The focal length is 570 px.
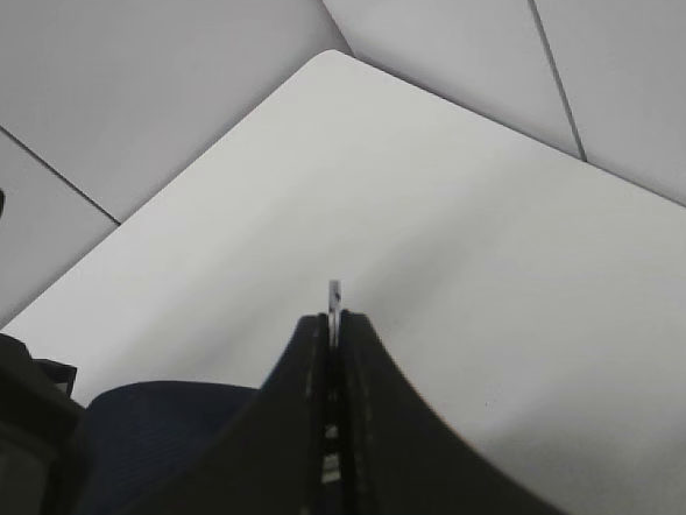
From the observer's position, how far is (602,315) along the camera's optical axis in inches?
12.19

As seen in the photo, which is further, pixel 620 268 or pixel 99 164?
pixel 99 164

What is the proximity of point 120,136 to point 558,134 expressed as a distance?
18.43 inches

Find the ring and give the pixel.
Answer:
(333,294)

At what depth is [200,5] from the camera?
0.61 metres

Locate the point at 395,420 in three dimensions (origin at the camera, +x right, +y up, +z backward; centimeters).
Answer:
(0.7, -2.2, -8.0)

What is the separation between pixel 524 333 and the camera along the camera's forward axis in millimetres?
327

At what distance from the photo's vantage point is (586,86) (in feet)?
1.06

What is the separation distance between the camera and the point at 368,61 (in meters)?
0.67

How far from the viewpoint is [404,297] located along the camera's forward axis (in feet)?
1.27

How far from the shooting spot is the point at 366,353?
0.10 m

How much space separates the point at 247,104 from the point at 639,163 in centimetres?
47.6

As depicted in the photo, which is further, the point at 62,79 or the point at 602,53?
the point at 62,79

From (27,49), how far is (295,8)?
287mm

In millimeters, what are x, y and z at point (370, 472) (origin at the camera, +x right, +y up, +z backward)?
(3, -25, -68)

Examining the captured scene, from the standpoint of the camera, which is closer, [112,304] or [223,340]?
[223,340]

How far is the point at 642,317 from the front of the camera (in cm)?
29.8

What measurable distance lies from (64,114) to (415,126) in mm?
370
